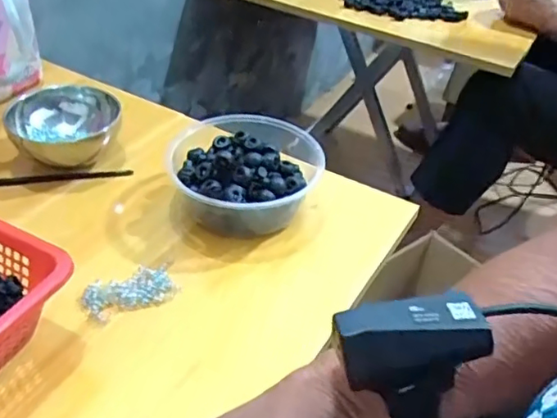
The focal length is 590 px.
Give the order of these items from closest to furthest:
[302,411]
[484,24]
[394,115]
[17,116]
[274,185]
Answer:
[302,411] → [274,185] → [17,116] → [484,24] → [394,115]

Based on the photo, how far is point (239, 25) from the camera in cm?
121.8

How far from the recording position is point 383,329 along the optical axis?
0.262 meters

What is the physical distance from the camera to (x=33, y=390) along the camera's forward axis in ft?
1.322

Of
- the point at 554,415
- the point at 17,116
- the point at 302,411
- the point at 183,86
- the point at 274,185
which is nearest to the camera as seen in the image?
the point at 554,415

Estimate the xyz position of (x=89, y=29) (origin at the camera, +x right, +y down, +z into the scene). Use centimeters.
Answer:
(-28.2, -26.9, 87.9)

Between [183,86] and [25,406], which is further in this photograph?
[183,86]

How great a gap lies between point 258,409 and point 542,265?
0.167 metres

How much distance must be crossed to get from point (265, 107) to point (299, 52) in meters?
0.190

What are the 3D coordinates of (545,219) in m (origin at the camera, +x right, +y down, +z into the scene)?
(0.637, 0.024, 1.400)

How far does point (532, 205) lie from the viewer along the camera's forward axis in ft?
4.644

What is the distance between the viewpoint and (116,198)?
1.874 ft

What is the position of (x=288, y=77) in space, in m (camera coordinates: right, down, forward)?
(0.025, -0.319, 1.425)

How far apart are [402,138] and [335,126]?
18.4cm

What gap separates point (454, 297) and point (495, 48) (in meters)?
0.743

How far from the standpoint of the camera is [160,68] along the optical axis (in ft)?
3.465

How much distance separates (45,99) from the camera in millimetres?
596

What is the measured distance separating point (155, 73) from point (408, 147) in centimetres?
76.6

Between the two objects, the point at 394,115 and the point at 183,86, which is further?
the point at 394,115

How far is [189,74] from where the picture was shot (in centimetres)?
115.3

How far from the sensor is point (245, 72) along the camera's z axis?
4.506ft

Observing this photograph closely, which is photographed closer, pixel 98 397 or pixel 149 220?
pixel 98 397

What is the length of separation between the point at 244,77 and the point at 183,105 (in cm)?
26.3
